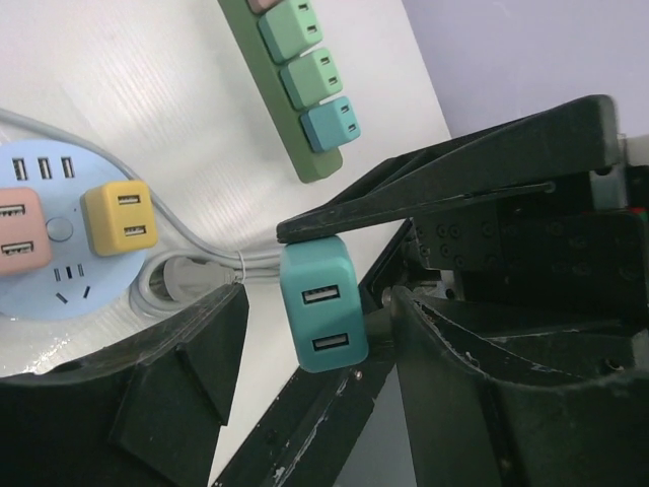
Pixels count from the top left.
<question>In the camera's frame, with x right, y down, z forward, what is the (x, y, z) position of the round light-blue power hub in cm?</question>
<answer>(-15.3, 2.1, 24.1)</answer>
